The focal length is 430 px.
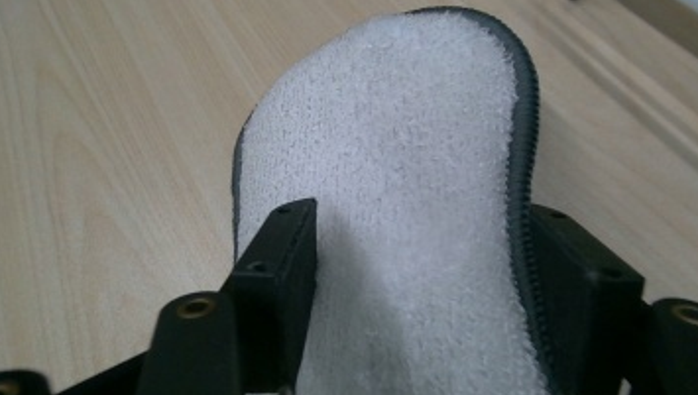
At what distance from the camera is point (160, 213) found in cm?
15.2

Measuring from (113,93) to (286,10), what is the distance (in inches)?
3.10

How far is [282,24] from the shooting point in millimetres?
178

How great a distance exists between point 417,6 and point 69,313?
16.5cm

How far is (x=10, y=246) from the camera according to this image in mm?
158

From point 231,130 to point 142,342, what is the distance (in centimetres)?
7.7

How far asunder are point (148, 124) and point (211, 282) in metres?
0.07

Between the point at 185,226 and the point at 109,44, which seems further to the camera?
the point at 109,44

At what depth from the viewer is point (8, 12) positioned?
0.709 feet

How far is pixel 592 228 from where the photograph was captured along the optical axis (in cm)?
12.1

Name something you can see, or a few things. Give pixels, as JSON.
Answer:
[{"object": "insole", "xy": [400, 189]}]

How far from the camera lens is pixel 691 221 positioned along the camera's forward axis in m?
0.12

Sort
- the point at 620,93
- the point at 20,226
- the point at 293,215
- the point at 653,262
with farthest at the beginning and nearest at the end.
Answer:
1. the point at 20,226
2. the point at 620,93
3. the point at 653,262
4. the point at 293,215

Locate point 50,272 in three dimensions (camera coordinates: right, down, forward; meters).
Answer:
(-0.101, 0.025, 0.150)

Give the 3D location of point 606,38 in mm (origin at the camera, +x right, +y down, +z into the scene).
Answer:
(92, -57, 147)

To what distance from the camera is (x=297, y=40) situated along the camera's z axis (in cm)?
17.3

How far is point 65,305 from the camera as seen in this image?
0.471ft

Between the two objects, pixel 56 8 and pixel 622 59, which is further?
pixel 56 8
